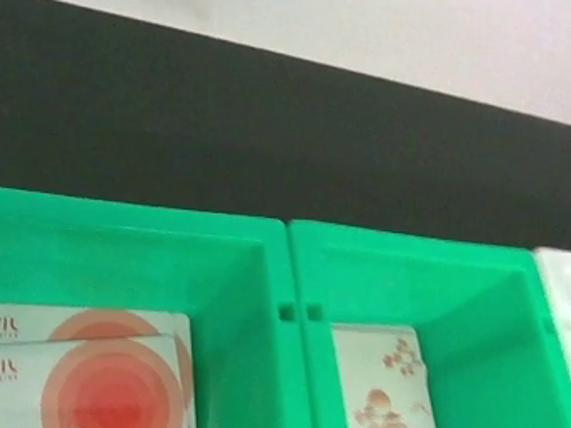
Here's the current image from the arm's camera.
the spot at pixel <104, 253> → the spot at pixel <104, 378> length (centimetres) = 5.8
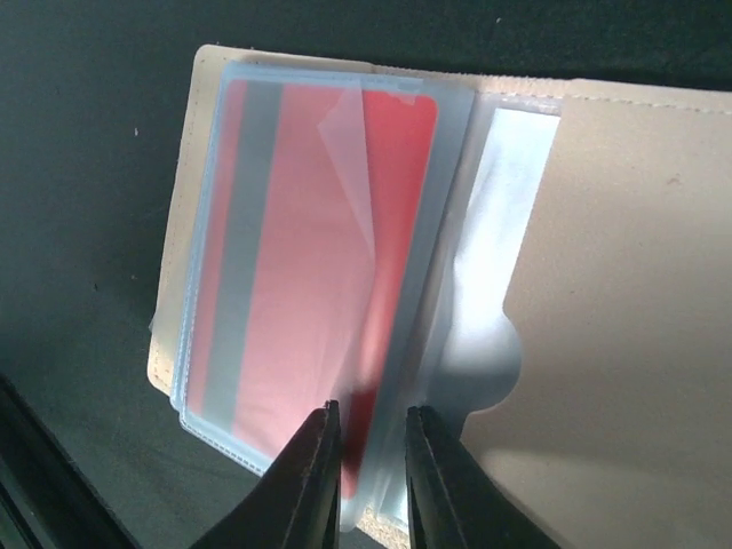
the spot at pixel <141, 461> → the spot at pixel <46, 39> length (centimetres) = 17.2
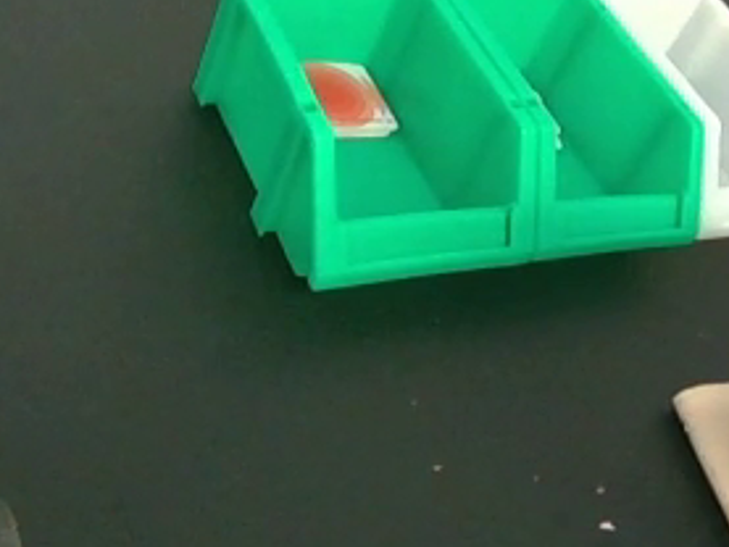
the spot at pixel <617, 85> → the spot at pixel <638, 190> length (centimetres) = 6.5
